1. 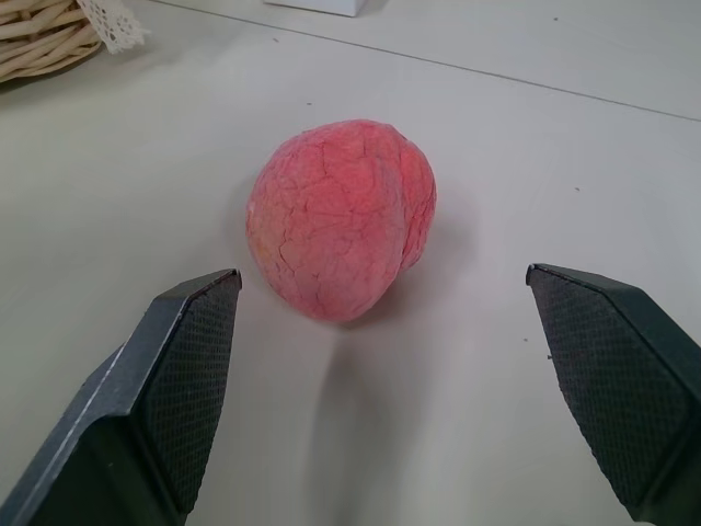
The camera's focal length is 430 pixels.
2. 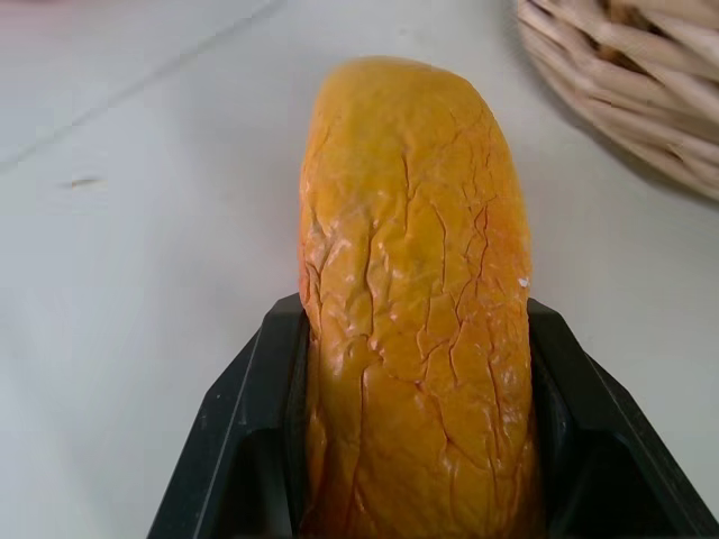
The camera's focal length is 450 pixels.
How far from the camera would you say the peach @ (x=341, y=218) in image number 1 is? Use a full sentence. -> The peach @ (x=341, y=218) in image number 1 is at a depth of 4.8 inches.
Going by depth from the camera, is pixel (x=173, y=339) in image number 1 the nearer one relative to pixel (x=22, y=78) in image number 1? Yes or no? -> yes
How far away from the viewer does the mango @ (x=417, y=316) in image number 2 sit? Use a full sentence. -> Measured from the camera, the mango @ (x=417, y=316) in image number 2 is 2.5 inches away.
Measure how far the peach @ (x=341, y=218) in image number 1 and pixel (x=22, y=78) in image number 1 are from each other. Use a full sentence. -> The 3D distance between the peach @ (x=341, y=218) in image number 1 and pixel (x=22, y=78) in image number 1 comes to 9.4 inches.
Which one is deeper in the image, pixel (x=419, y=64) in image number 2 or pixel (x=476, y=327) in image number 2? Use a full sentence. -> Seen from the camera, of pixel (x=476, y=327) in image number 2 and pixel (x=419, y=64) in image number 2 the further one is pixel (x=419, y=64) in image number 2.
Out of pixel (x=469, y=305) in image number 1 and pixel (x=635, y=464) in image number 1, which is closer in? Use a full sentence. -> Between pixel (x=635, y=464) in image number 1 and pixel (x=469, y=305) in image number 1, the nearer to the camera turns out to be pixel (x=635, y=464) in image number 1.
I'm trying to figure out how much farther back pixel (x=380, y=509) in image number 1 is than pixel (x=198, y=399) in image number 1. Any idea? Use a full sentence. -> Seen from the camera, pixel (x=380, y=509) in image number 1 lies further off than pixel (x=198, y=399) in image number 1 by about 1.6 inches.
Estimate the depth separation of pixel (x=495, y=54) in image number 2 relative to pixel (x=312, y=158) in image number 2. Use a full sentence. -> The difference in camera distance, pixel (x=495, y=54) in image number 2 minus pixel (x=312, y=158) in image number 2, is 2.7 inches.
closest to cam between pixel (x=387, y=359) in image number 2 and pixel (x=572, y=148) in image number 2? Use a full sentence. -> In the comparison between pixel (x=387, y=359) in image number 2 and pixel (x=572, y=148) in image number 2, the closer to the camera is pixel (x=387, y=359) in image number 2.
